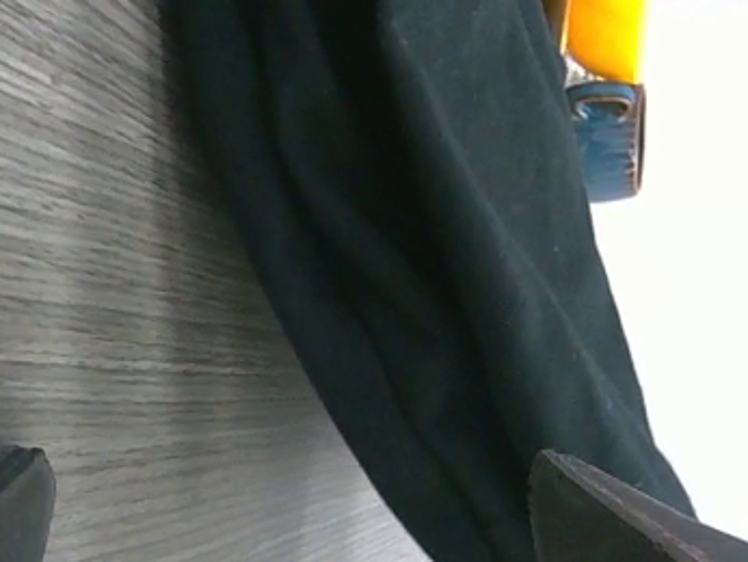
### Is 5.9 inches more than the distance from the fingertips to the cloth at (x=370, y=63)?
yep

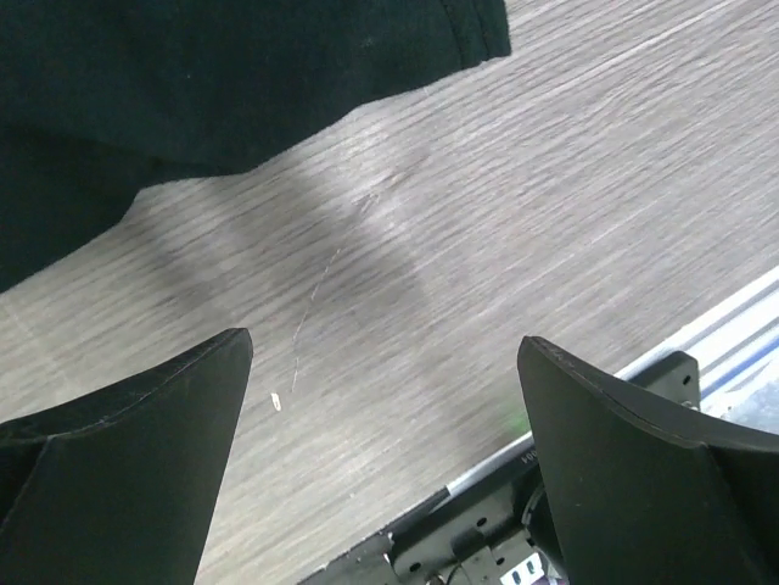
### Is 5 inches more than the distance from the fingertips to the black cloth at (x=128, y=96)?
yep

